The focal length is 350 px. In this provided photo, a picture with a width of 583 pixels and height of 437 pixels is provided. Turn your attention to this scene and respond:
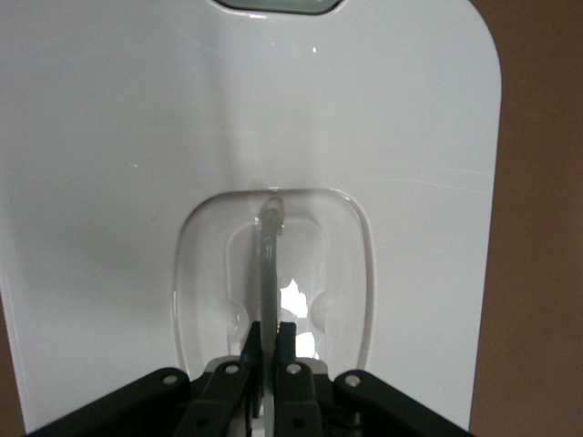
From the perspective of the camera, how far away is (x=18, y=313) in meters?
0.19

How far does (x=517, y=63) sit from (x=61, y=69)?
0.38 meters

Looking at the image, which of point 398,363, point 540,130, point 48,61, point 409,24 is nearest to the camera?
point 48,61

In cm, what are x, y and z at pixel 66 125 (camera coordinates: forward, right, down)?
(17.9, -11.6, -5.0)

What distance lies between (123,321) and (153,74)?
139mm

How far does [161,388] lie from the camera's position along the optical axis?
4.19 inches

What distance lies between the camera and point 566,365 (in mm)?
422

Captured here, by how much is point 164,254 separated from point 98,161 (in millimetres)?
63

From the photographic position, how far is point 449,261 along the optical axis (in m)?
0.25

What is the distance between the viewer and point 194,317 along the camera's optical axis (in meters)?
0.18

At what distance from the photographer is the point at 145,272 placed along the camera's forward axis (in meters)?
0.18

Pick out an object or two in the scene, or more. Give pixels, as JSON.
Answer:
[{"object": "clear handle", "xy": [271, 264]}]

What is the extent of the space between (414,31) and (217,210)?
157 mm

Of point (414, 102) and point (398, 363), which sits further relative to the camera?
point (398, 363)

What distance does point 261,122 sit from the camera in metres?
0.18

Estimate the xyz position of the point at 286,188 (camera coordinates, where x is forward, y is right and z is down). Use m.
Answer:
(0.178, -0.004, -0.017)

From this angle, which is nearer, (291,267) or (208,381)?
(208,381)

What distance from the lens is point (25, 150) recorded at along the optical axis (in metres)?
0.18
